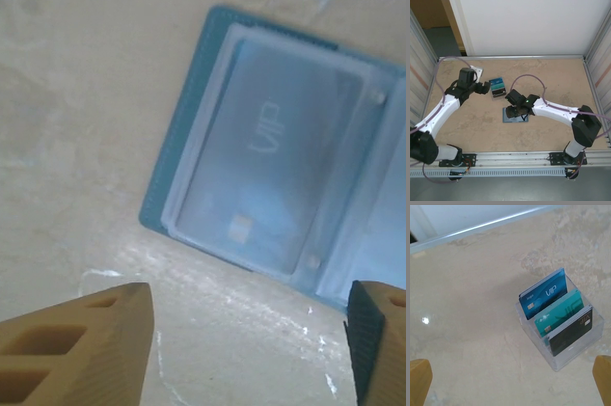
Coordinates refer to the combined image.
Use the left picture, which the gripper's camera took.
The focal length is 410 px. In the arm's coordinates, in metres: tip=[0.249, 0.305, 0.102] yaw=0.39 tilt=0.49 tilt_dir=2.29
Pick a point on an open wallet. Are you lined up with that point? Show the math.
Open wallet: pixel (377, 183)
Spot straight below the gripper: (286, 233)
Offset right in the image ≈ 0.037 m
Offset up in the image ≈ 0.022 m
Image right, in the arm's axes = (cos(yaw), sin(yaw)) = (cos(0.39), sin(0.39)) = (0.925, 0.380)
Image up, in the arm's axes = (-sin(yaw), cos(yaw)) = (-0.380, 0.925)
Move = offset right × image right + offset up × image up = 0.037 × (0.925, 0.380) + 0.022 × (-0.380, 0.925) = (0.026, 0.034) m
Goal = tip + move = (0.249, 0.305) + (0.026, 0.034) = (0.275, 0.339) m
Length of the move = √(0.026² + 0.034²) = 0.043 m
Lined up (within 0.02 m)? 0.043 ≥ 0.02, so no
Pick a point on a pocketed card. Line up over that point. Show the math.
Pocketed card: pixel (268, 151)
Spot straight below the gripper: (286, 233)
Offset right in the image ≈ -0.007 m
Offset up in the image ≈ 0.034 m
Image right, in the arm's axes = (cos(yaw), sin(yaw)) = (cos(0.39), sin(0.39)) = (0.925, 0.380)
Image up, in the arm's axes = (-sin(yaw), cos(yaw)) = (-0.380, 0.925)
Move = offset right × image right + offset up × image up = -0.007 × (0.925, 0.380) + 0.034 × (-0.380, 0.925) = (-0.019, 0.029) m
Goal = tip + move = (0.249, 0.305) + (-0.019, 0.029) = (0.230, 0.334) m
Length of the move = √((-0.019)² + 0.029²) = 0.035 m
Lined up before the move (within 0.02 m)? 0.035 ≥ 0.02, so no
